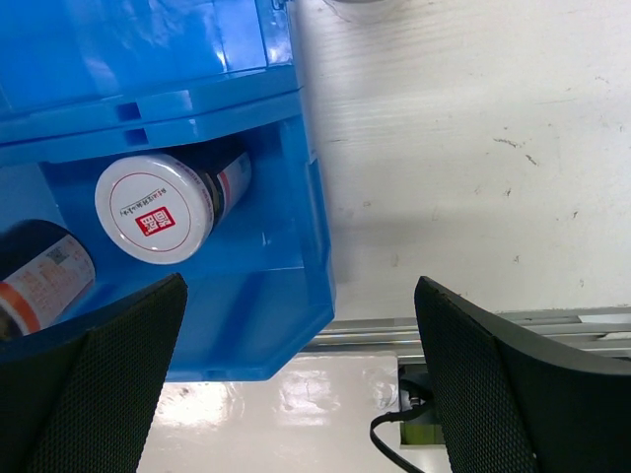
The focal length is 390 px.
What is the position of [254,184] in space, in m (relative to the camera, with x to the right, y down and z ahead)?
(-0.046, -0.043, 0.289)

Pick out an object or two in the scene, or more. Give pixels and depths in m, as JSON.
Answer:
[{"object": "white-lidded jar", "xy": [158, 207], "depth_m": 0.199}]

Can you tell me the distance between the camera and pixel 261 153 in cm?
27.8

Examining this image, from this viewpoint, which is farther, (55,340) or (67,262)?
(67,262)

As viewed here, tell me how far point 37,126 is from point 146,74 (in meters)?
0.109

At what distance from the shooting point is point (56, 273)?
229 millimetres

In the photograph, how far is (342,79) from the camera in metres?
0.253

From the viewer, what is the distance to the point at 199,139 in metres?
0.168

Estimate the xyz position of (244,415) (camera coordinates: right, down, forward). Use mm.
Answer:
(-75, 181, 403)

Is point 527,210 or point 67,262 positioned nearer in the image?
point 67,262

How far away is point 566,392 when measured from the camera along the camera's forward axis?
0.197 ft

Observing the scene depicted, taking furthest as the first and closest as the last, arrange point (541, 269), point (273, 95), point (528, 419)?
point (541, 269), point (273, 95), point (528, 419)

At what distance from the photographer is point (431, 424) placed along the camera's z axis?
37.9cm

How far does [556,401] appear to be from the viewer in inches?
2.47

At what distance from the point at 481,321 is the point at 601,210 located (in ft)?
0.790

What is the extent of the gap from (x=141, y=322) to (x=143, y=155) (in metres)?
0.109

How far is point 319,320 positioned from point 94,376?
0.181 meters

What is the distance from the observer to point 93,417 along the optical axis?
0.088 m
